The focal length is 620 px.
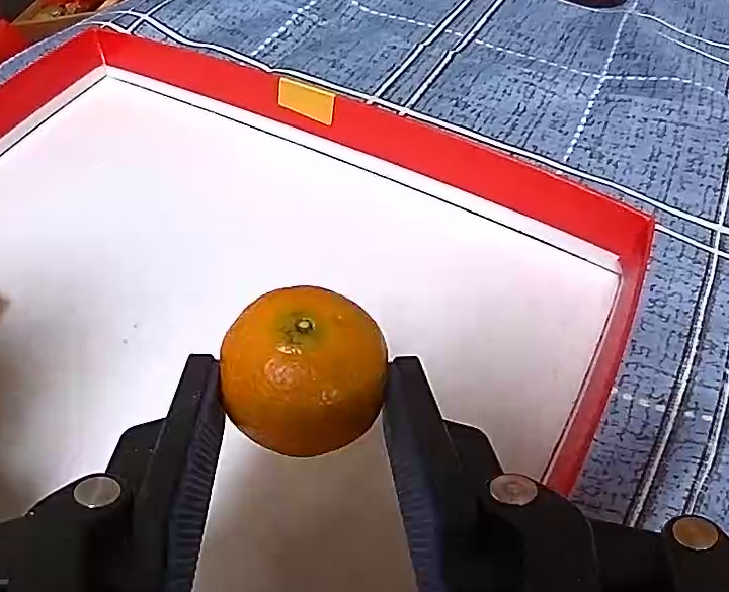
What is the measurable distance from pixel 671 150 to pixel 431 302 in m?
0.129

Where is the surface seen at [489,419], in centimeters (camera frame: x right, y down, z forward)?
(3.5, 3.5, 17.2)

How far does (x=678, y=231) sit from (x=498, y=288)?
7.9cm

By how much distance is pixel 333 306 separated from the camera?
116 mm

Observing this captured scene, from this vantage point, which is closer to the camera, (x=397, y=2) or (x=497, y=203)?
(x=497, y=203)

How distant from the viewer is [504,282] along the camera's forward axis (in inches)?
7.86

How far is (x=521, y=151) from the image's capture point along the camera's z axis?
0.243 meters

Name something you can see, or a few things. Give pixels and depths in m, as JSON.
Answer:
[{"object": "mandarin", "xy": [304, 369], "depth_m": 0.108}]

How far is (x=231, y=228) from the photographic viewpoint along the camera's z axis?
21.4 centimetres

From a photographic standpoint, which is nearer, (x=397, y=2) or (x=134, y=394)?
(x=134, y=394)

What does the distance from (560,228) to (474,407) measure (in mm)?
70

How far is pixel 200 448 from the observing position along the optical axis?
94 millimetres

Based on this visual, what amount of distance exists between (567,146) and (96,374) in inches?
7.79

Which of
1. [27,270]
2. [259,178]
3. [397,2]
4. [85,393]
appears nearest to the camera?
[85,393]

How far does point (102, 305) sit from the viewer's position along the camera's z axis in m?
0.194

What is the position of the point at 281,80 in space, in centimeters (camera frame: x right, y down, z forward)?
(-3.1, -8.2, 22.6)

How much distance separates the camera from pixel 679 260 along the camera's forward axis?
205 mm

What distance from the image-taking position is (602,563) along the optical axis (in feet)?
0.238
